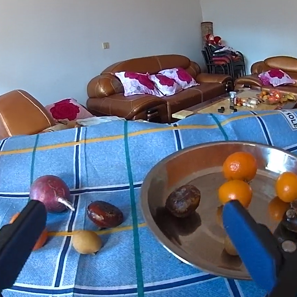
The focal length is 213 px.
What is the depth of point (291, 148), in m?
0.287
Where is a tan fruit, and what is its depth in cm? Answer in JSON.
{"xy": [87, 242], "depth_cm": 19.1}
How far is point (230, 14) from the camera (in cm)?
339.2
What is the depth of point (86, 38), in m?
2.485
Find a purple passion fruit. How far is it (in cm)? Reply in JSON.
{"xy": [49, 193], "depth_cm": 23.8}
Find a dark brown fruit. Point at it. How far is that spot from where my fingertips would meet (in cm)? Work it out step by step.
Where the fingertips would meet: at (133, 196), depth ≈ 13.1 cm
Dark brown fruit: at (104, 213), depth ≈ 21.5 cm
Ahead = object depth - fingertip depth = 21.5 - 13.1 = 8.4 cm
Right of the fingertips ≈ -3.0 cm
Down from the fingertips ≈ 4.2 cm
Total distance = √(ahead² + right² + down²) = √(8.4² + (-3.0)² + 4.2²) = 9.9 cm
